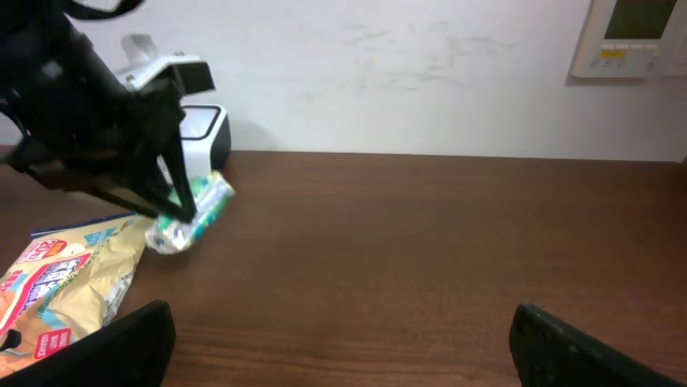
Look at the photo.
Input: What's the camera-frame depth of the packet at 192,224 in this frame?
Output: About 28 centimetres
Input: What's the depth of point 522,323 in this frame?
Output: About 9 centimetres
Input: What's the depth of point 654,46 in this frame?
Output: About 51 centimetres
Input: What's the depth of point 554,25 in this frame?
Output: About 52 centimetres
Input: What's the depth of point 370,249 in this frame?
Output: About 39 centimetres
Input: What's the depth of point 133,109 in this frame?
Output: About 22 centimetres
